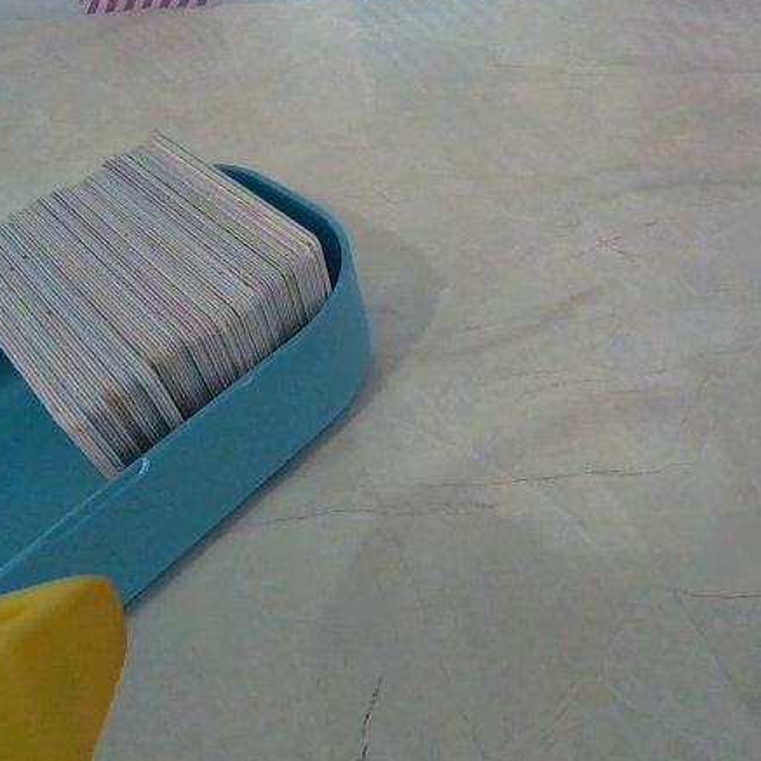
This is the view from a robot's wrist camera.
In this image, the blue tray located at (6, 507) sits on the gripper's left.
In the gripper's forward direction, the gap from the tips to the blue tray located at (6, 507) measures 9 cm.
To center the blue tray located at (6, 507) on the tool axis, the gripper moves 13 cm left and 5 cm down.
